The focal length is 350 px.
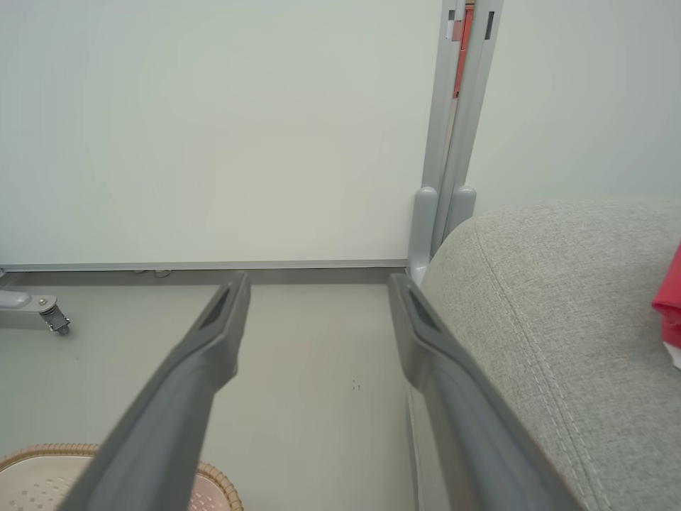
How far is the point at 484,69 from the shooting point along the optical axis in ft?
1.755

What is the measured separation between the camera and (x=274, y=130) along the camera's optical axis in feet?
1.884

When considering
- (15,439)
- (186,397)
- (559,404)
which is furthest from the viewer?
(15,439)

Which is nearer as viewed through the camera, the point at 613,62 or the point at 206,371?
the point at 206,371

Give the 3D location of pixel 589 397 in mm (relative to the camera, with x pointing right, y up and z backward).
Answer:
(131, -75, -192)

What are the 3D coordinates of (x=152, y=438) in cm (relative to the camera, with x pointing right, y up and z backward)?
(-3.3, -3.3, -5.8)

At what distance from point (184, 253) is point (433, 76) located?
570 mm

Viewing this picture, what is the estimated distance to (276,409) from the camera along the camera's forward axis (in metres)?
0.534

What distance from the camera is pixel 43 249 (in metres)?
0.692

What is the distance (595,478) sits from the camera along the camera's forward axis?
166 millimetres

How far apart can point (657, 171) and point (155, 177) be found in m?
0.881

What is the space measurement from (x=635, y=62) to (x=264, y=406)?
0.759 metres

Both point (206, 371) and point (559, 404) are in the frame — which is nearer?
point (206, 371)

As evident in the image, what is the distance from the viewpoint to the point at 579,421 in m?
0.186

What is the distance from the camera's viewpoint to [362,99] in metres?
0.553

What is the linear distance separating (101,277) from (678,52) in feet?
3.842

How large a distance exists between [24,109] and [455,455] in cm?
78.6

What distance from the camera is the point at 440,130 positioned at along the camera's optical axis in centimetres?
58.6

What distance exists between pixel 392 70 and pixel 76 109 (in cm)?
52.5

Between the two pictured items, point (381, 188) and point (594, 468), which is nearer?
point (594, 468)

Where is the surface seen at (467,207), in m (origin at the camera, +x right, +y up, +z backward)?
(0.228, 0.086, -0.652)

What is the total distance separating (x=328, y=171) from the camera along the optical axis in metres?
0.617

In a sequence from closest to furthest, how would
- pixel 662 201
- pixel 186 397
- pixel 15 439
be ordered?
pixel 186 397 → pixel 662 201 → pixel 15 439
